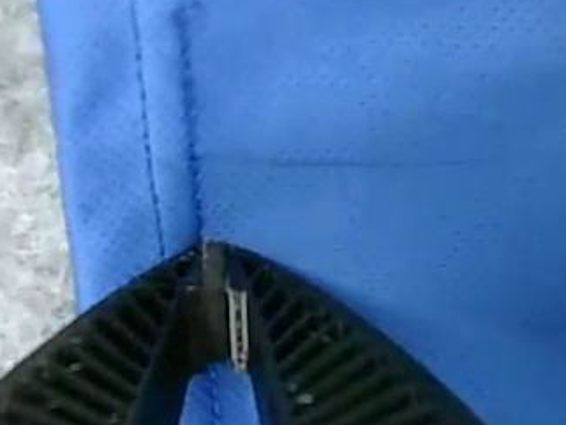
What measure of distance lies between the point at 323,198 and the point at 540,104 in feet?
0.113

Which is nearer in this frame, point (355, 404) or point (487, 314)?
point (355, 404)

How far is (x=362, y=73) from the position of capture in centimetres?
11.4

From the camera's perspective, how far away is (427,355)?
130 mm

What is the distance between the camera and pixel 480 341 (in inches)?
5.12

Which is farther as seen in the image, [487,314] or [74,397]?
[487,314]

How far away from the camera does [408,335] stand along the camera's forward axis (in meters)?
0.129

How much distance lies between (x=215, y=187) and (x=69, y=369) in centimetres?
3.4

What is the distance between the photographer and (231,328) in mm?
118

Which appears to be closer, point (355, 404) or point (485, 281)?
point (355, 404)

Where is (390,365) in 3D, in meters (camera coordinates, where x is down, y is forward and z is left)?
(0.018, 0.100, -0.013)

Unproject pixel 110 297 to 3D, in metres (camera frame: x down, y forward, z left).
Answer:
(0.012, 0.111, 0.024)

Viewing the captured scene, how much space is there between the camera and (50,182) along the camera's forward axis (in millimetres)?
121

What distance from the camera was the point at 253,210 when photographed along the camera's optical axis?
4.75 inches

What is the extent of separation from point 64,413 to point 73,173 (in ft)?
0.122

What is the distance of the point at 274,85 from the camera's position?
114mm

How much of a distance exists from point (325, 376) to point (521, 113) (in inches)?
1.93

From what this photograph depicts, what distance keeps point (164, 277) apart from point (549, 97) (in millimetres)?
61

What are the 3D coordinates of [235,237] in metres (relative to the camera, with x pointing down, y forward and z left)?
(0.004, 0.122, 0.007)

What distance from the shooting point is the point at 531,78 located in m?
0.116
